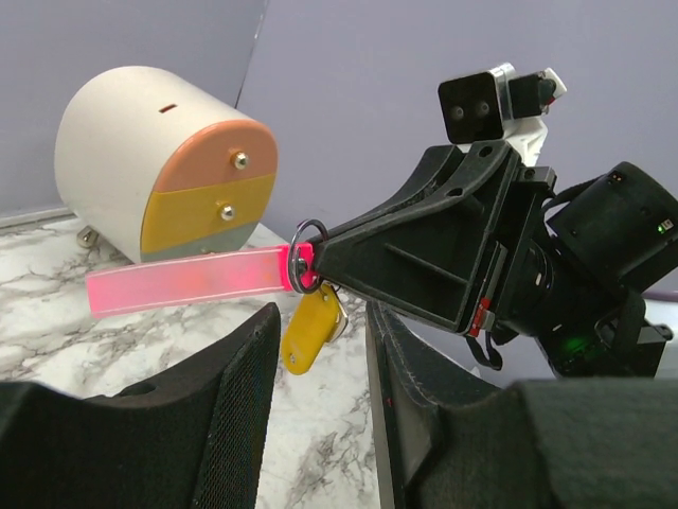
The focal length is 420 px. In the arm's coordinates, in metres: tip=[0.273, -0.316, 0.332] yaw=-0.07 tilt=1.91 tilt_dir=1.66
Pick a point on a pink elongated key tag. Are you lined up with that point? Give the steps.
Pink elongated key tag: pixel (246, 273)
Where the gripper would land, going straight down: below the image
Gap right in the image ≈ -0.030 m
Gap up in the image ≈ 0.017 m
Image right, in the arm's axes = (cos(yaw), sin(yaw)) = (cos(-0.07), sin(-0.07)) = (0.998, -0.070)
Image up, in the arm's axes = (-sin(yaw), cos(yaw)) = (0.070, 0.998)
Move = gap right × image right + gap up × image up = -0.030 × (0.998, -0.070) + 0.017 × (0.070, 0.998) = (-0.029, 0.019) m
New position = tip + move = (0.273, -0.316) + (-0.029, 0.019) = (0.244, -0.297) m
Length of the move = √((-0.029)² + 0.019²) = 0.035 m
Lined up (within 0.02 m)? 0.035 ≥ 0.02, so no
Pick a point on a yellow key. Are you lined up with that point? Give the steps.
Yellow key: pixel (319, 322)
Where the gripper would land, going straight down: below the image
Gap right in the image ≈ 0.006 m
Gap up in the image ≈ 0.020 m
Image right, in the arm's axes = (cos(yaw), sin(yaw)) = (cos(-0.07), sin(-0.07)) = (0.998, -0.070)
Image up, in the arm's axes = (-sin(yaw), cos(yaw)) = (0.070, 0.998)
Move = gap right × image right + gap up × image up = 0.006 × (0.998, -0.070) + 0.020 × (0.070, 0.998) = (0.007, 0.020) m
New position = tip + move = (0.273, -0.316) + (0.007, 0.020) = (0.280, -0.296) m
Length of the move = √(0.007² + 0.020²) = 0.021 m
Lined up (within 0.02 m)? 0.021 ≥ 0.02, so no
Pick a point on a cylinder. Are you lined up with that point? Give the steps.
Cylinder: pixel (165, 170)
Where the gripper would land, going straight down: below the image
Gap right in the image ≈ -0.148 m
Gap up in the image ≈ 0.308 m
Image right, in the arm's axes = (cos(yaw), sin(yaw)) = (cos(-0.07), sin(-0.07)) = (0.998, -0.070)
Image up, in the arm's axes = (-sin(yaw), cos(yaw)) = (0.070, 0.998)
Move = gap right × image right + gap up × image up = -0.148 × (0.998, -0.070) + 0.308 × (0.070, 0.998) = (-0.126, 0.318) m
New position = tip + move = (0.273, -0.316) + (-0.126, 0.318) = (0.147, 0.002) m
Length of the move = √((-0.126)² + 0.318²) = 0.342 m
Lined up (within 0.02 m)? 0.342 ≥ 0.02, so no
